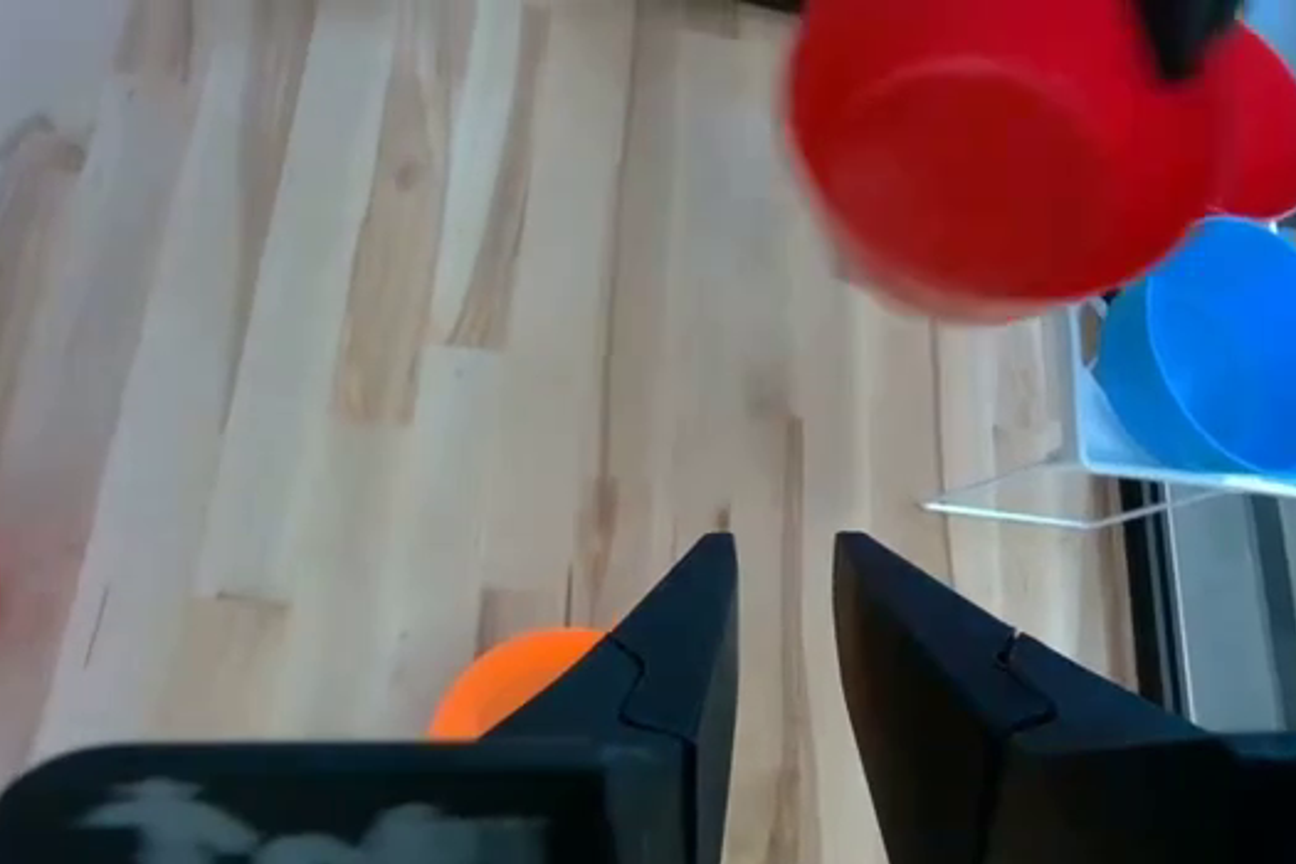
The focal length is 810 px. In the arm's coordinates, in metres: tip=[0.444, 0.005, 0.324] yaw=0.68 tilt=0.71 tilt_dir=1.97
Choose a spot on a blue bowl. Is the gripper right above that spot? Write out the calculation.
Blue bowl: at (1233, 371)
Where the gripper would land: (598, 668)
Gap right in the picture ≈ 0.288 m
Gap up in the picture ≈ 0.138 m
Picture right, in the arm's axes = (cos(yaw), sin(yaw)) = (cos(0.68), sin(0.68)) = (0.778, 0.629)
Picture up, in the arm's axes = (-sin(yaw), cos(yaw)) = (-0.629, 0.778)
Move = gap right × picture right + gap up × picture up = 0.288 × (0.778, 0.629) + 0.138 × (-0.629, 0.778) = (0.137, 0.289) m
Goal = tip + move = (0.444, 0.005) + (0.137, 0.289) = (0.581, 0.294) m
Length of the move = √(0.137² + 0.289²) = 0.320 m
Lined up (within 0.02 m)? 0.320 ≥ 0.02, so no
